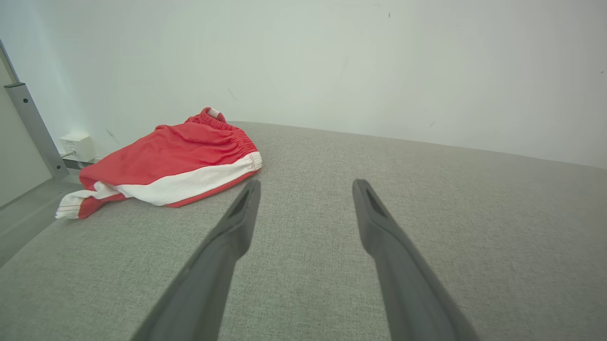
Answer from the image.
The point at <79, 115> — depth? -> ~29.0 inches.
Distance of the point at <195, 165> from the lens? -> ~11.3 inches.
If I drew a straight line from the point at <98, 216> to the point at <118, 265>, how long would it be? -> ~3.5 inches.
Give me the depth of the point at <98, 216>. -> ~10.1 inches.
